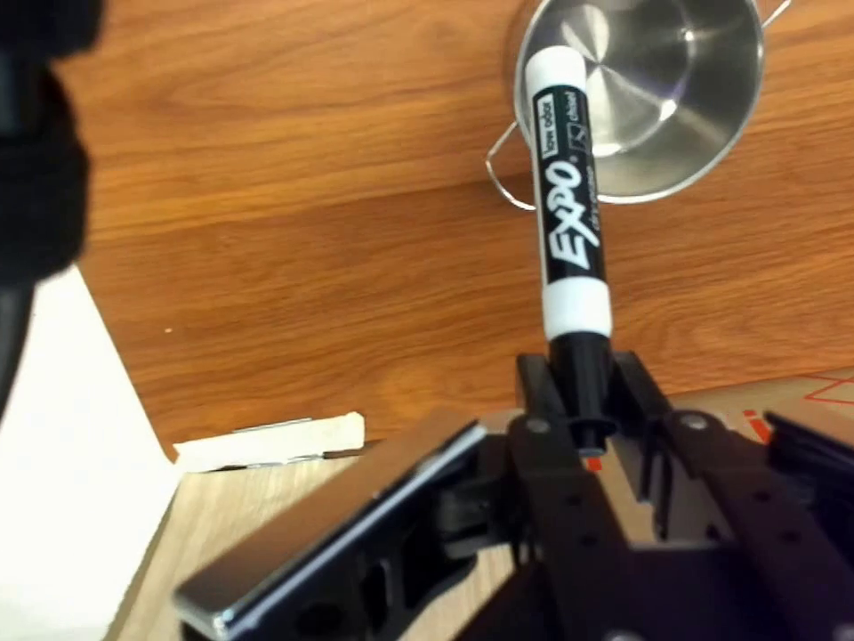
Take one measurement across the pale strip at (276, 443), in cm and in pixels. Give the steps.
Real size: about 11.9 cm
Endpoints: (176, 460), (364, 429)
Apparent size = sqrt((364 - 176)^2 + (460 - 429)^2) = 191 px
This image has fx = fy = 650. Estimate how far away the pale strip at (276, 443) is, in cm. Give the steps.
Depth = focal length * real size / apparent size = 650 * 11.9 / 191 = 40.5 cm
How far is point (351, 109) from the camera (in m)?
0.313
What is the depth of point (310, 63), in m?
0.303
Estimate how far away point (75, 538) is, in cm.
43.0
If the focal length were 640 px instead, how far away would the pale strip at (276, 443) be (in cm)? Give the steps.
Depth = focal length * real size / apparent size = 640 * 11.9 / 191 = 39.9 cm
